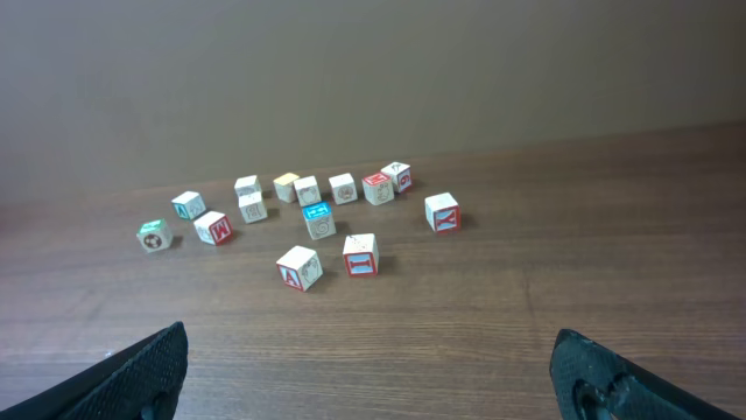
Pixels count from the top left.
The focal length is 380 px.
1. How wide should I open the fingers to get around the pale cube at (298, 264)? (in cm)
4.5
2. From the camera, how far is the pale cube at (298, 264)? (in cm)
36.4
